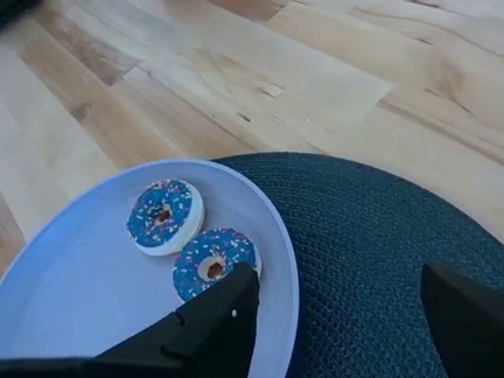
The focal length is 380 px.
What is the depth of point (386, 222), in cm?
20.8
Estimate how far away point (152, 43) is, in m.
0.370
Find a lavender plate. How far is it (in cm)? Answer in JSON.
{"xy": [84, 291], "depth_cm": 23.5}
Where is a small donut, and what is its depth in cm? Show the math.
Pixel: (167, 216)
Edge pixels: (136, 246), (195, 187)
Apparent span = sqrt((195 - 136)^2 + (246 - 187)^2) = 83 px
Actual span ≈ 4.8 cm
Distance = focal length * actual span / apparent span = 380 * 4.8 / 83 = 22.0 cm
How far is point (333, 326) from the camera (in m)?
0.189
